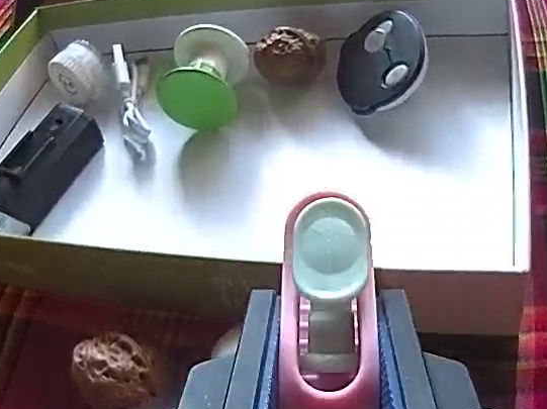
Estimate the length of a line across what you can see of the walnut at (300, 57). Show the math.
Actual span ≈ 2.9 cm
Endpoints: (255, 57), (325, 57)
Span in pixels = 325 - 255 = 70 px
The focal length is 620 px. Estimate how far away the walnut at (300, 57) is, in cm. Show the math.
Depth = focal length * actual span / span in pixels = 620 * 2.9 / 70 = 25.7 cm
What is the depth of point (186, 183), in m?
0.24
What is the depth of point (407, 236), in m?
0.20
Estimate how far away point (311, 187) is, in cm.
22.4
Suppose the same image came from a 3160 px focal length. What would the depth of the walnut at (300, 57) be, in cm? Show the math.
Depth = focal length * actual span / span in pixels = 3160 * 2.9 / 70 = 130.9 cm
